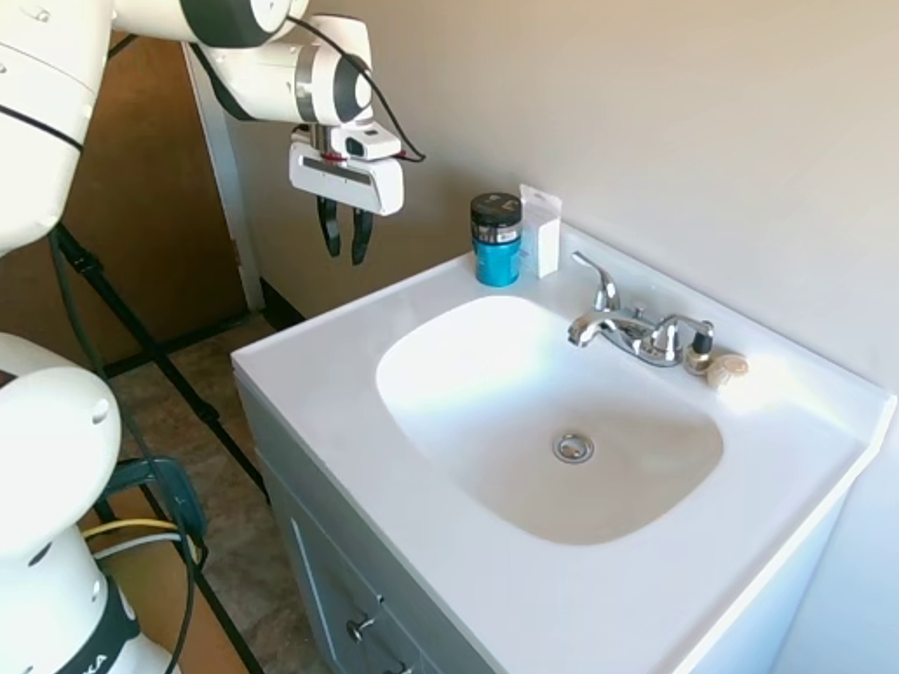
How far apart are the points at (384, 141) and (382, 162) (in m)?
0.029
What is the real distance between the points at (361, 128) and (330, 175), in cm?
9.3
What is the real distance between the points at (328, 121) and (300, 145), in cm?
18.1
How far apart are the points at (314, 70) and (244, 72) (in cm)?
8.0
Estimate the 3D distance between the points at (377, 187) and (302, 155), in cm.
15.9
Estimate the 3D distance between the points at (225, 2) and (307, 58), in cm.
40.3
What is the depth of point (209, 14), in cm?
44.0
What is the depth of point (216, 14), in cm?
44.1
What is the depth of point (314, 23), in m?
0.877
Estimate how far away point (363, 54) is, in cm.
90.7
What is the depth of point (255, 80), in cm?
81.4
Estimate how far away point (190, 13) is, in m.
0.439
